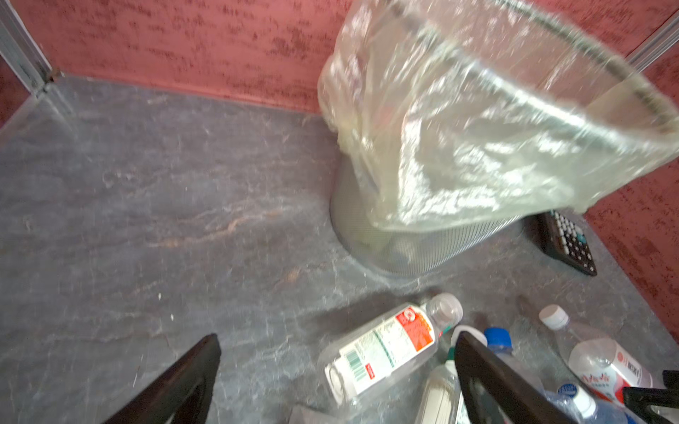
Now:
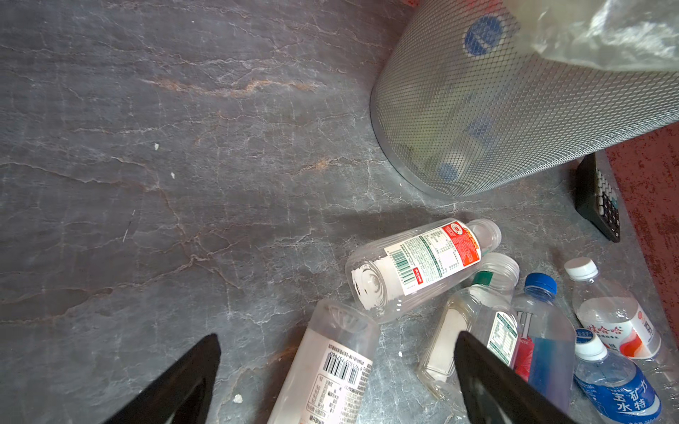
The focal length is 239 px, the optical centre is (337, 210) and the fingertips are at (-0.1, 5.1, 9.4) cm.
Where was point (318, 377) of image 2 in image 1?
out of view
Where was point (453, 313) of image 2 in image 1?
[434, 393]
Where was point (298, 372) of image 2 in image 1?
out of view
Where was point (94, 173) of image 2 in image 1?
[113, 331]
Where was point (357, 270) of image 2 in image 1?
[326, 370]
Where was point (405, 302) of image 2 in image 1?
[360, 398]
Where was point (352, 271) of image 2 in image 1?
[324, 371]
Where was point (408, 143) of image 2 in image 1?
[363, 241]
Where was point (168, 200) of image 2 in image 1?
[169, 340]
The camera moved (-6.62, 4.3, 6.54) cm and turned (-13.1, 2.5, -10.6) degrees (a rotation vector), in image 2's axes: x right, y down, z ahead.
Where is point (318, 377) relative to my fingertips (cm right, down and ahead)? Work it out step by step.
Same point in image 1: out of view, so can't triangulate
Estimated depth ≈ 16.3 cm
Right of the camera ≈ -1.3 cm
Down from the camera ≈ 10.6 cm
Offset = (right, down, depth) - fingertips = (-1.3, 10.6, 16.3) - (-0.1, 5.1, 9.4) = (-1.2, 5.5, 6.9) cm
If I closed now, would that point be between the fingertips? no
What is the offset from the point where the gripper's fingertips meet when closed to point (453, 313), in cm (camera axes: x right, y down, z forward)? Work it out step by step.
Same point in image 1: (434, 393)
Lens distortion: small
With the camera's turn undone = (434, 393) rotated by (13.1, -2.5, 10.6) degrees = (385, 328)
Disparity in x = 385 - 453 = -68 px
Pixels from centre = 385 - 337 = 48 px
Depth = (focal length × move right - pixels from centre × move ahead) / disparity = (239 × (-6.62) - 48 × 6.54) / (-68) = (-1582.18 - 313.92) / (-68) = -1896.1 / (-68) = 27.9 cm
Right of the camera ≈ 13.6 cm
Down from the camera ≈ 11.2 cm
Offset = (right, down, depth) - fingertips = (13.6, 11.2, 27.9) - (-0.1, 5.1, 9.4) = (13.7, 6.1, 18.5) cm
If I closed now, would that point be between the fingertips? no
